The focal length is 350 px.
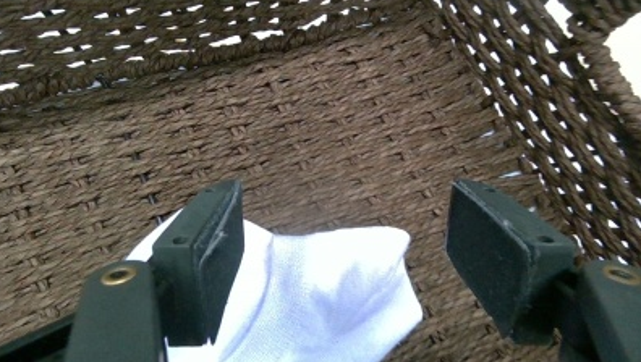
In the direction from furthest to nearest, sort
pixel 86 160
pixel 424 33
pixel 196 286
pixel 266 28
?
pixel 424 33
pixel 266 28
pixel 86 160
pixel 196 286

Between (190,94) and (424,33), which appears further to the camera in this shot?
(424,33)

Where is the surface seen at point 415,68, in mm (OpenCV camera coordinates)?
(55, -66, 205)

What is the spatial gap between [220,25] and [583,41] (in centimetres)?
16.0

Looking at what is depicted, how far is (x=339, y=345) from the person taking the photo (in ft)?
0.478

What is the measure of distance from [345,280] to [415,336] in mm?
49

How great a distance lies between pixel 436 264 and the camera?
0.577 feet

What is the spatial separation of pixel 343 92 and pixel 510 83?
0.283ft

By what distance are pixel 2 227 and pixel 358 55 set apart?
19.2 cm

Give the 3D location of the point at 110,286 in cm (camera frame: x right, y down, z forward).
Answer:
(-3.8, 1.9, 6.2)

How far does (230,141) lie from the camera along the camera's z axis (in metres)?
0.176

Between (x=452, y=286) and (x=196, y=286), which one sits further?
(x=452, y=286)

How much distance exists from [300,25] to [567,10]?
0.123 meters

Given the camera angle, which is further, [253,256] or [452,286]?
[452,286]

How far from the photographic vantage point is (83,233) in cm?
15.4

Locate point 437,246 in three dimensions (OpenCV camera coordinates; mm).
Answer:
(59, 33, 179)

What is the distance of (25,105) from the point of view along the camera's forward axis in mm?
163

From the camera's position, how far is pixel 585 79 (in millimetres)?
148

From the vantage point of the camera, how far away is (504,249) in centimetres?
7.7

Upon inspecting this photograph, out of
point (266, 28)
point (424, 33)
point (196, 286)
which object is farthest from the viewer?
point (424, 33)

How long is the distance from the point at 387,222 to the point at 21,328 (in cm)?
16.7

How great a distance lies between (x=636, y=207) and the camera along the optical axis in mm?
151

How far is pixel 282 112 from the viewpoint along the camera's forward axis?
0.185 m
